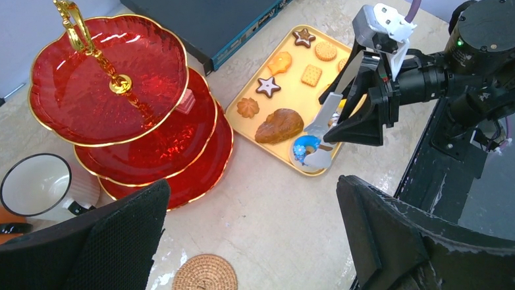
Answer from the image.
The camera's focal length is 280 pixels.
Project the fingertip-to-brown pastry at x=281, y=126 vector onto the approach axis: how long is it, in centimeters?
28.6

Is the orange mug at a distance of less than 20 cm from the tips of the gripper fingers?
No.

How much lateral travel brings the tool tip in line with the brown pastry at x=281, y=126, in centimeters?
right: 2.4

